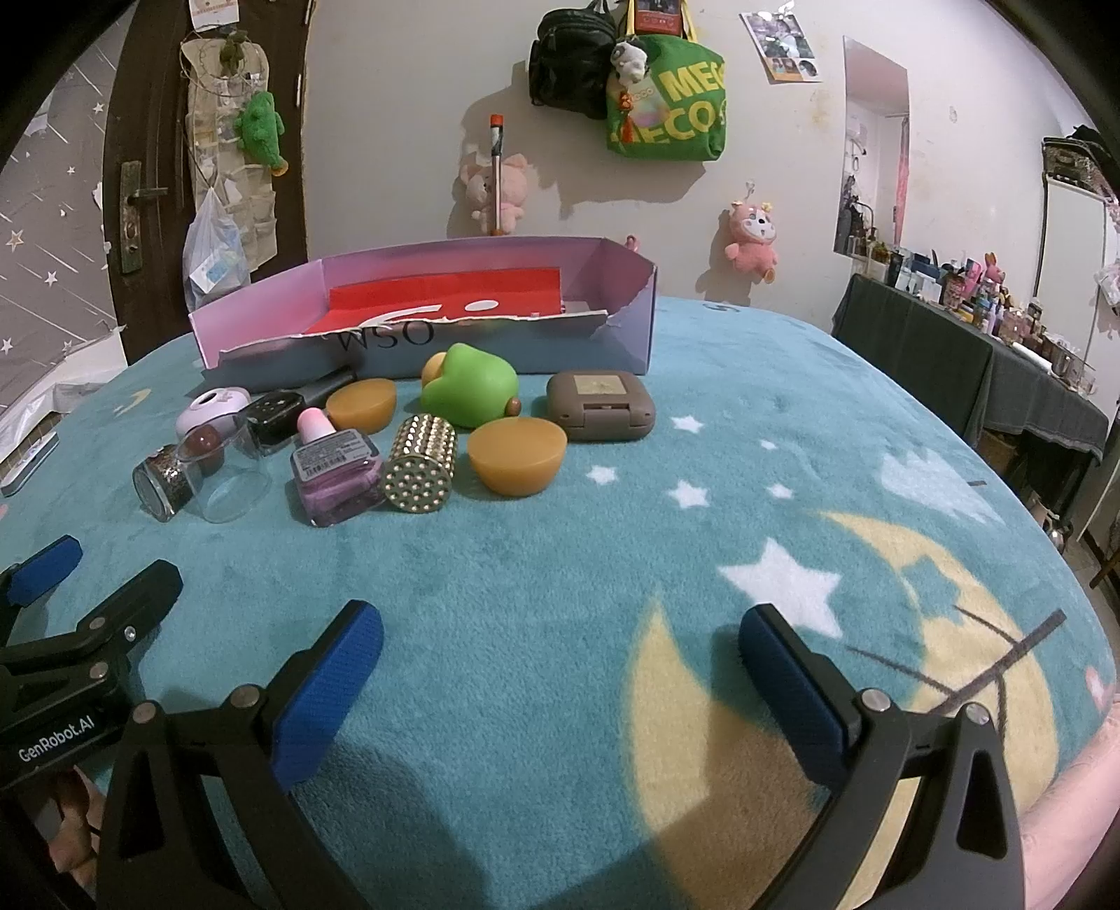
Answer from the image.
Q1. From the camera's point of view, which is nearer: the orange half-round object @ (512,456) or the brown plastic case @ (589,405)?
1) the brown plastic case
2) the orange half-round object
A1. 2

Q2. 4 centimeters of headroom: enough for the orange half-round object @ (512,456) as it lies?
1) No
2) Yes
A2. 2

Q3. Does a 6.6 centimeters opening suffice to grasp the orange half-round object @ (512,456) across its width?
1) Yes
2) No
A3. 1

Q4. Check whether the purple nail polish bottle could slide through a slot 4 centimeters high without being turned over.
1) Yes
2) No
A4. 1

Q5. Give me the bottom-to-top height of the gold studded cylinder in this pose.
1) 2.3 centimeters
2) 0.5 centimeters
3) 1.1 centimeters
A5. 1

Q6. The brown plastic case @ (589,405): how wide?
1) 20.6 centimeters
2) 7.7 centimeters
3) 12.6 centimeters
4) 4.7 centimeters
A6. 4

